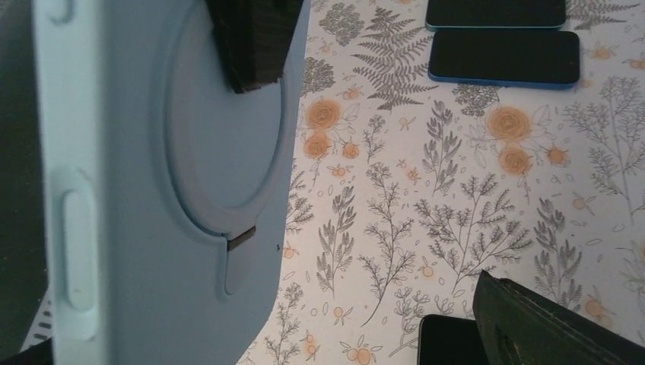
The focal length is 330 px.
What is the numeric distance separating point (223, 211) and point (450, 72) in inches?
13.86

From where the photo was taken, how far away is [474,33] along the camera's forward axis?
36.9 cm

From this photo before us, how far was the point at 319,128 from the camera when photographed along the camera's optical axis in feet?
1.22

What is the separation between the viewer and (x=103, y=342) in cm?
5.0

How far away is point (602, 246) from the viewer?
276 millimetres

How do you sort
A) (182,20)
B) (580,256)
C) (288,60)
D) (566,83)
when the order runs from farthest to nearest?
(566,83) → (580,256) → (288,60) → (182,20)

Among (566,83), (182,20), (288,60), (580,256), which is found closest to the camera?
(182,20)

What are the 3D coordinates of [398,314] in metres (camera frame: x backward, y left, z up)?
(-0.289, -0.066, -0.114)

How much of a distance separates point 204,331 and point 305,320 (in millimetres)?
244

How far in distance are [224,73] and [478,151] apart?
316 millimetres

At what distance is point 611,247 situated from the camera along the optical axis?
275 millimetres

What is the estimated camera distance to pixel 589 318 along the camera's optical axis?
261mm

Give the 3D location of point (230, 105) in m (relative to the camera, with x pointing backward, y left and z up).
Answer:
(-0.068, 0.020, 0.017)

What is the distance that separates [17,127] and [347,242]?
1.641ft

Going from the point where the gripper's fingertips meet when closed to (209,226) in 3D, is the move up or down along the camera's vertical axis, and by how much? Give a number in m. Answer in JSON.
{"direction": "up", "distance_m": 0.025}

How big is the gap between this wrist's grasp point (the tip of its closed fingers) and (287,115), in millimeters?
56

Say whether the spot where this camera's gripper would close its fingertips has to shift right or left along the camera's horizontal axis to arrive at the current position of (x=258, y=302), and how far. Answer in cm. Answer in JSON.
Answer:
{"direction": "left", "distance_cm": 2.3}

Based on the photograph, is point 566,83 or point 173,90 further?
point 566,83

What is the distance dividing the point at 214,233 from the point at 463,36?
395 mm

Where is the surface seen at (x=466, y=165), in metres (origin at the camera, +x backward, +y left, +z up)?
(-0.324, -0.142, 0.020)

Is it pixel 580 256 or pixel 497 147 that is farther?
pixel 497 147

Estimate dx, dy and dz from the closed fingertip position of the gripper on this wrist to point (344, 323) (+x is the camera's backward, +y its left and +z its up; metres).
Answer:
(-0.199, -0.016, -0.091)

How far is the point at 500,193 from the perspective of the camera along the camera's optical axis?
1.012 feet

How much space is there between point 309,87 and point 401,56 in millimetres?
115

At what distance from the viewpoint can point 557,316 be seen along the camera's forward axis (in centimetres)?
6.8

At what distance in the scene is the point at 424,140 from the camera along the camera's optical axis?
342 millimetres

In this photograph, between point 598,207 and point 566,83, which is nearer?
point 598,207
